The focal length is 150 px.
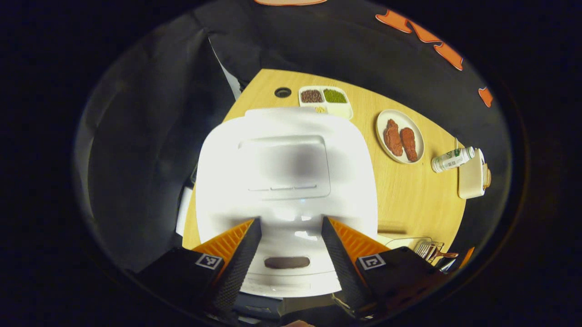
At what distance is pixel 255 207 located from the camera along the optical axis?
6.73 inches

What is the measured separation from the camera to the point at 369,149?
14.62 inches

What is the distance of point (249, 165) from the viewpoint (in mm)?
189

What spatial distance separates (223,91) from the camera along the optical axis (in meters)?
0.799

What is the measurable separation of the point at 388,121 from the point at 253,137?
1.421 feet

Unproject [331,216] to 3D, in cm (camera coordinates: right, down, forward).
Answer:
(4.9, 7.1, 16.5)

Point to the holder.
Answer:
[425,247]

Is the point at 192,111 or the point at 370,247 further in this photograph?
the point at 192,111

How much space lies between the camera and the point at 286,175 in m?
0.185

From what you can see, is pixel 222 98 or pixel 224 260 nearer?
pixel 224 260

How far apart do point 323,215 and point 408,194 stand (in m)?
0.348

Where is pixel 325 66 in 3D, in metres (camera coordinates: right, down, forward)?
(0.138, -0.469, 0.461)

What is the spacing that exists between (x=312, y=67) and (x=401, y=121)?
443 millimetres

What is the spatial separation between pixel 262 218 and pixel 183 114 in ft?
2.514

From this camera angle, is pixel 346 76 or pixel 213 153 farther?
pixel 346 76

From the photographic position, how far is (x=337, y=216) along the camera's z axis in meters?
0.165

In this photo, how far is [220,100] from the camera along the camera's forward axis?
0.811 meters

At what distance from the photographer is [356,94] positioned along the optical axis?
0.431 meters

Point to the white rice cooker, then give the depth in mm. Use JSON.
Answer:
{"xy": [284, 172], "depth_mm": 186}
